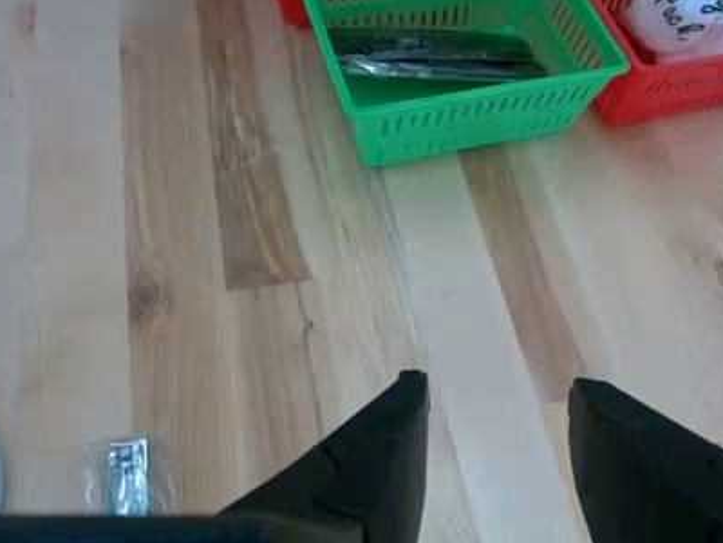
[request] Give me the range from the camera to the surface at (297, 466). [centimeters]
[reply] Roughly 7.0cm from the viewpoint.
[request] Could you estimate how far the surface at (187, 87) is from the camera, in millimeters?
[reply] 350mm from the camera.
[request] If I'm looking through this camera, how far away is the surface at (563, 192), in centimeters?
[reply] It's about 32.2cm away.
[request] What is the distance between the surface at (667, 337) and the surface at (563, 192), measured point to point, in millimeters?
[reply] Close to 98mm.
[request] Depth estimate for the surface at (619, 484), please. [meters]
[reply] Looks like 0.076m.
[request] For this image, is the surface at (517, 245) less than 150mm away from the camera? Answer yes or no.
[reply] no
